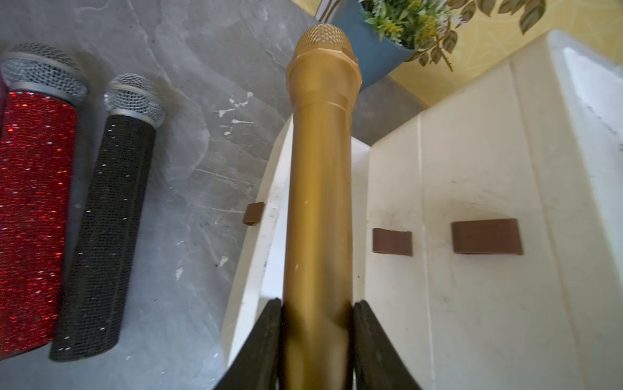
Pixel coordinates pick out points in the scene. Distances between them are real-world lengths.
[request] what is distance between the spot at x=152, y=75 and the spot at x=555, y=204
Answer in a sentence.
[reply] Measured point to point, the spot at x=152, y=75 and the spot at x=555, y=204 are 376 millimeters apart.
[request] Straight-line distance, the spot at x=506, y=89 to the spot at x=294, y=181? Answer in a sentence.
[reply] The distance from the spot at x=506, y=89 to the spot at x=294, y=181 is 166 millimeters.
[request] How far is the spot at x=103, y=365 from where the picture was taken? Answer in a sentence.
[reply] The spot at x=103, y=365 has a depth from the camera of 187 millimeters.
[request] How far off is the spot at x=126, y=117 from the spot at x=563, y=82? Answer in a sentence.
[reply] As the crow flies, the spot at x=563, y=82 to the spot at x=126, y=117 is 328 millimeters.
[request] is the spot at x=563, y=82 closer than 300 millimeters to the camera
Write 1 for yes and 0 for no.
[reply] 1
